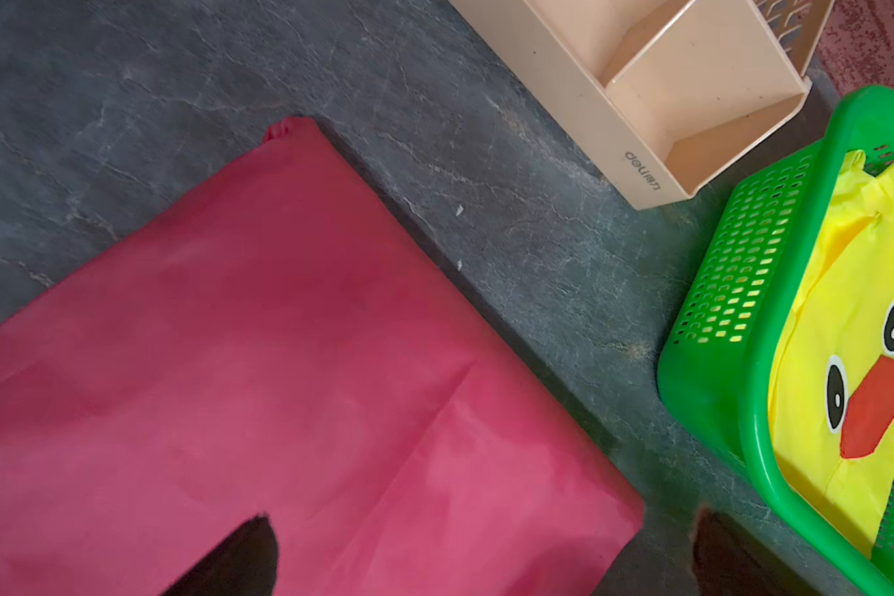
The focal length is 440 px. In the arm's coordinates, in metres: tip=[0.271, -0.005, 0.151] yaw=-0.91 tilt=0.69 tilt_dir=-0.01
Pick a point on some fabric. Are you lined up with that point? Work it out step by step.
Fabric: pixel (271, 373)
Going straight down, the gripper lands at: (378, 430)
Offset right in the picture ~ -0.041 m
Offset up in the picture ~ 0.024 m
Picture right, in the arm's axes = (cos(yaw), sin(yaw)) = (cos(-0.91), sin(-0.91)) = (0.614, -0.790)
Picture up, in the arm's axes = (-sin(yaw), cos(yaw)) = (0.790, 0.614)
Move = offset right * picture right + offset up * picture up = -0.041 * (0.614, -0.790) + 0.024 * (0.790, 0.614) = (-0.006, 0.047) m
Target = tip + move = (0.271, -0.005) + (-0.006, 0.047) = (0.265, 0.042) m
Distance to move = sqrt((-0.006)**2 + 0.047**2) = 0.047 m
Lined up (within 0.02 m)? 0.047 >= 0.02, so no
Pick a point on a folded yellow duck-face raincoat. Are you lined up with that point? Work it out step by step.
Folded yellow duck-face raincoat: pixel (859, 342)
Going straight down, the gripper lands at: (378, 430)
Offset right in the picture ~ 0.390 m
Offset up in the picture ~ 0.024 m
Picture right, in the arm's axes = (cos(yaw), sin(yaw)) = (cos(-0.91), sin(-0.91)) = (0.614, -0.790)
Picture up, in the arm's axes = (-sin(yaw), cos(yaw)) = (0.790, 0.614)
Move = offset right * picture right + offset up * picture up = 0.390 * (0.614, -0.790) + 0.024 * (0.790, 0.614) = (0.258, -0.293) m
Target = tip + move = (0.271, -0.005) + (0.258, -0.293) = (0.529, -0.298) m
Distance to move = sqrt(0.258**2 + (-0.293)**2) = 0.390 m
Lined up (within 0.02 m)? 0.390 >= 0.02, so no
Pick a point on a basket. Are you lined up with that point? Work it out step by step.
Basket: pixel (753, 442)
Going straight down, the gripper lands at: (378, 430)
Offset right in the picture ~ 0.166 m
Offset up in the picture ~ -0.013 m
Picture right, in the arm's axes = (cos(yaw), sin(yaw)) = (cos(-0.91), sin(-0.91)) = (0.614, -0.790)
Picture up, in the arm's axes = (-sin(yaw), cos(yaw)) = (0.790, 0.614)
Move = offset right * picture right + offset up * picture up = 0.166 * (0.614, -0.790) + (-0.013) * (0.790, 0.614) = (0.092, -0.139) m
Target = tip + move = (0.271, -0.005) + (0.092, -0.139) = (0.363, -0.144) m
Distance to move = sqrt(0.092**2 + (-0.139)**2) = 0.167 m
Lined up (within 0.02 m)? 0.167 >= 0.02, so no
